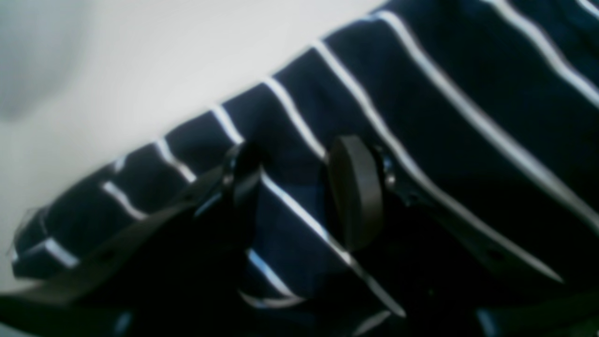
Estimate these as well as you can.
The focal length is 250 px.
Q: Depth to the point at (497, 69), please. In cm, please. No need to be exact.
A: Maybe 12 cm.
